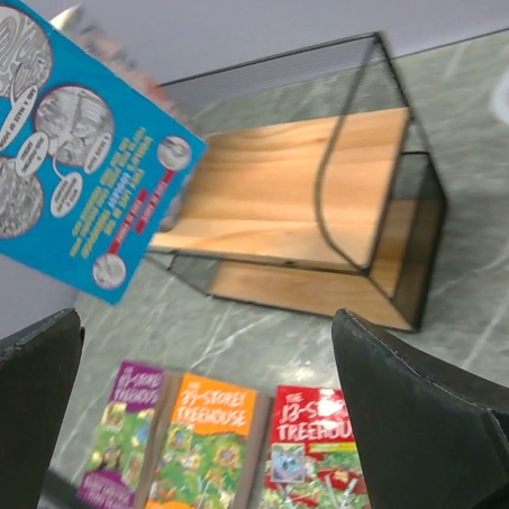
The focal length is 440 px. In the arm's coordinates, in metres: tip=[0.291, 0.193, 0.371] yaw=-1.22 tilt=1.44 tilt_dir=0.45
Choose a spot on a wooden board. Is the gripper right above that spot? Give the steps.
Wooden board: at (248, 210)
Where the gripper would land: (449, 448)
Gap right in the picture ≈ -0.101 m
Gap up in the picture ≈ 0.210 m
Picture right, in the arm's axes = (cos(yaw), sin(yaw)) = (cos(-1.22), sin(-1.22)) = (0.344, -0.939)
Picture up, in the arm's axes = (-sin(yaw), cos(yaw)) = (0.939, 0.344)
Move = gap right × picture right + gap up × picture up = -0.101 × (0.344, -0.939) + 0.210 × (0.939, 0.344) = (0.162, 0.167) m
Goal = tip + move = (0.291, 0.193) + (0.162, 0.167) = (0.453, 0.360) m
Distance to move = √(0.162² + 0.167²) = 0.233 m
Lined up (within 0.02 m)? 0.233 ≥ 0.02, so no
